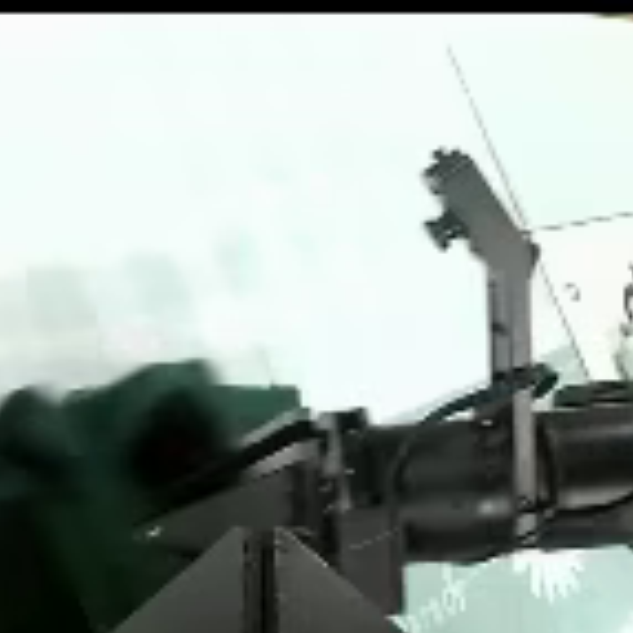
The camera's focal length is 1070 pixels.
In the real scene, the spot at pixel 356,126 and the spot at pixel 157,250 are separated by 27.0 cm, point to point.
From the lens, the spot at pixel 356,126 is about 87.5 cm away.
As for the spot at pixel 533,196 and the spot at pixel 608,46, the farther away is the spot at pixel 608,46.
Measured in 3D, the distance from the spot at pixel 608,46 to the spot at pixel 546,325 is 49.5 cm.
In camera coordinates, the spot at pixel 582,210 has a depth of 110.7 cm.
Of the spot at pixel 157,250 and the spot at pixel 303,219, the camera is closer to the spot at pixel 157,250.
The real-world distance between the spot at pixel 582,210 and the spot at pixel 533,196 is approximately 8.9 cm.
